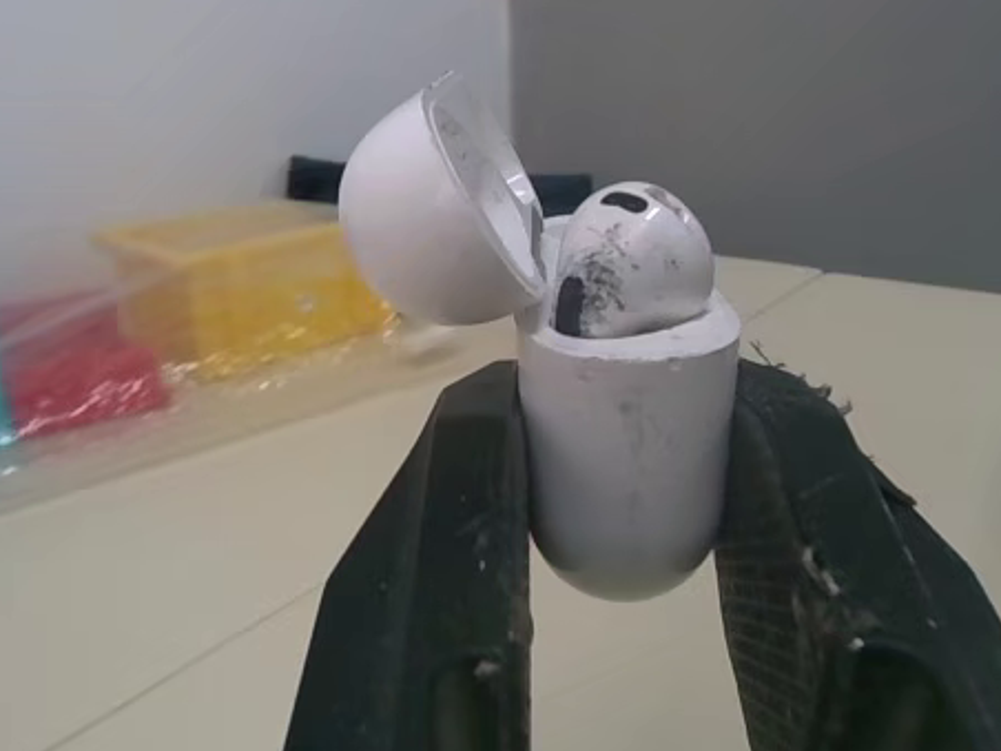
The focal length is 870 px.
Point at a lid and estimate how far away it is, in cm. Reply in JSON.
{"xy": [441, 213], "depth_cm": 7.0}
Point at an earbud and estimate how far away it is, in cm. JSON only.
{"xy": [634, 255], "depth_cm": 7.4}
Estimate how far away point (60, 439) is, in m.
0.420
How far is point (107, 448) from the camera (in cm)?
41.8
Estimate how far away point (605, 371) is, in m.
0.072
